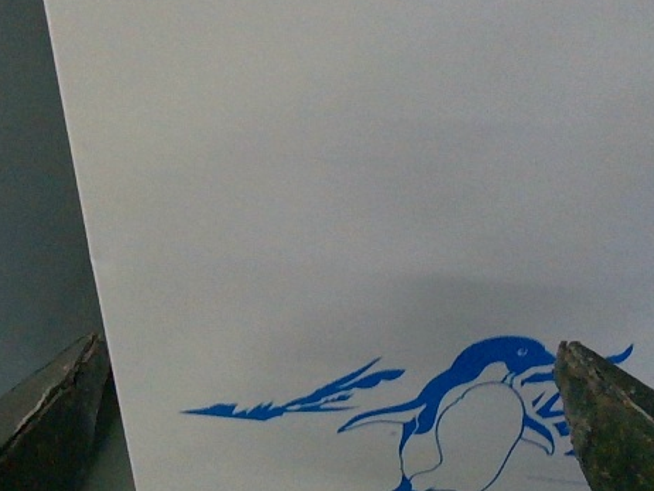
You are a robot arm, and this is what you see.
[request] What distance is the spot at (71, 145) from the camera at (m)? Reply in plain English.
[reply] Its depth is about 0.213 metres.
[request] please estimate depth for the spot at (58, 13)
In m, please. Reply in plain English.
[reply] Roughly 0.187 metres.
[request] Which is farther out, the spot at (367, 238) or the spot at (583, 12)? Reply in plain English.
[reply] the spot at (367, 238)
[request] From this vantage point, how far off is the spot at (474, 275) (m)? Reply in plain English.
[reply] 0.233 metres or so.
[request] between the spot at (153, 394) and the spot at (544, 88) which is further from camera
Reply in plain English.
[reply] The spot at (153, 394).
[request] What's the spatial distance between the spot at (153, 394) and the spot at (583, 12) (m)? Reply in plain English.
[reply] approx 0.249 metres
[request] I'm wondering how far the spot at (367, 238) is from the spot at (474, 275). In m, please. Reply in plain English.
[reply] approx 0.046 metres
